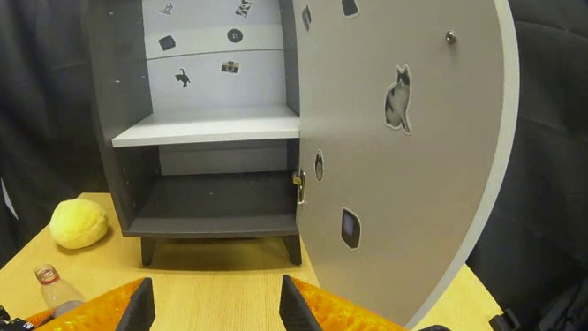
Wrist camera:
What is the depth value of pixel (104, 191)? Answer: Roughly 701 millimetres
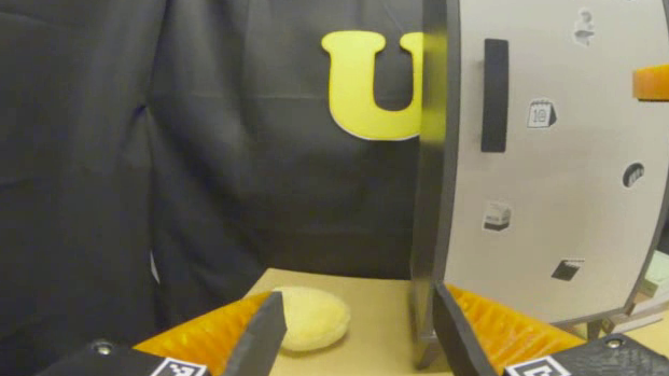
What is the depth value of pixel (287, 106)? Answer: Roughly 828 millimetres
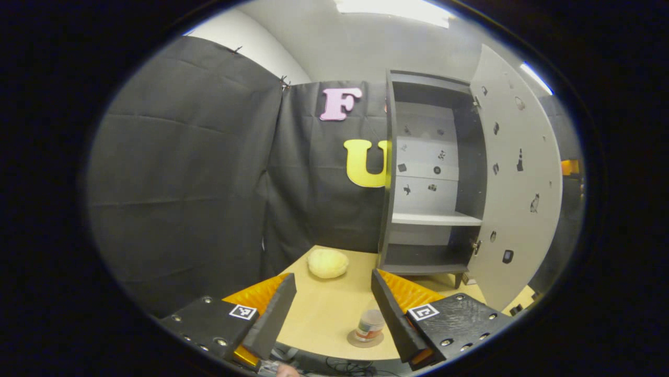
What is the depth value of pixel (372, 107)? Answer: Roughly 967 millimetres
